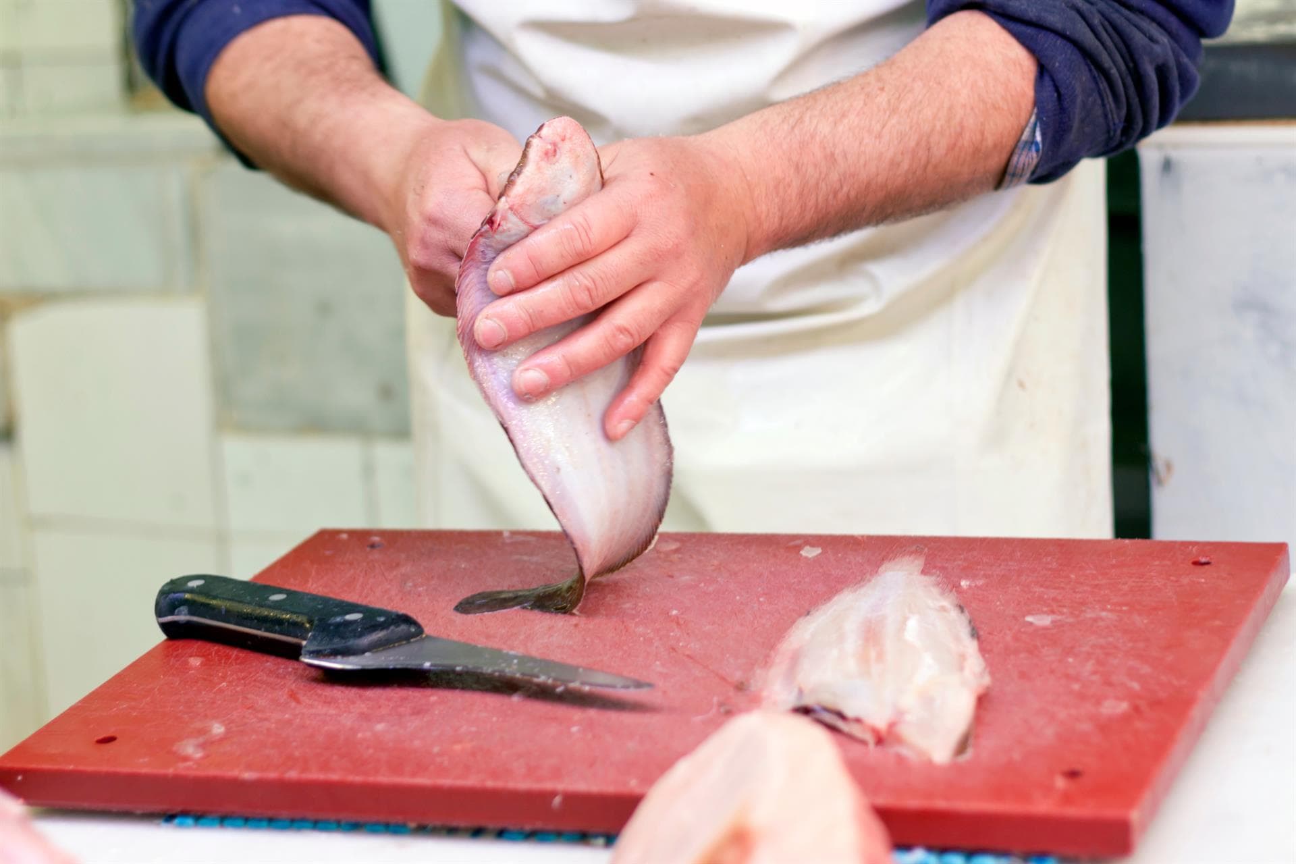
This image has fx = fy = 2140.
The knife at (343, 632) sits 3.7 feet from the camera.
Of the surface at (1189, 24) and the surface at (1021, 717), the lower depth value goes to the surface at (1021, 717).
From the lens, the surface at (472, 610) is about 4.1 feet away.
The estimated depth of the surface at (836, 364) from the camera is 5.1 feet.
